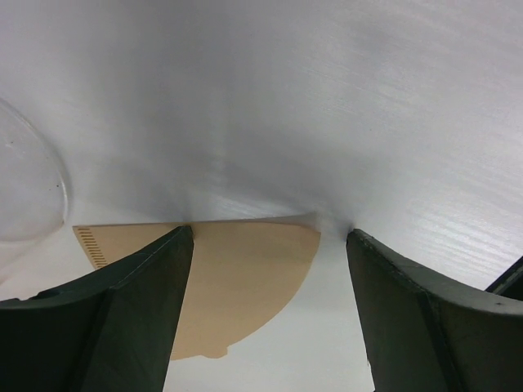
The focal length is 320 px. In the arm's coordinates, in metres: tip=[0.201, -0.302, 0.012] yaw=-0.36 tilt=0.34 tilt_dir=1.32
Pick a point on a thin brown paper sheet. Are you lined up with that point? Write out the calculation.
Thin brown paper sheet: pixel (251, 265)
Spot straight below the gripper: (267, 237)
Offset right in the picture ~ -0.009 m
Offset up in the picture ~ -0.018 m
Picture right, in the arm's axes = (cos(yaw), sin(yaw)) = (cos(-0.36), sin(-0.36)) = (0.936, -0.352)
Picture up, in the arm's axes = (-sin(yaw), cos(yaw)) = (0.352, 0.936)
Move = offset right * picture right + offset up * picture up = -0.009 * (0.936, -0.352) + (-0.018) * (0.352, 0.936) = (-0.015, -0.014) m
New position = tip + move = (0.201, -0.302) + (-0.015, -0.014) = (0.186, -0.316) m
Length of the move = sqrt((-0.015)**2 + (-0.014)**2) = 0.021 m
Lined up (within 0.02 m)? 0.021 >= 0.02, so no
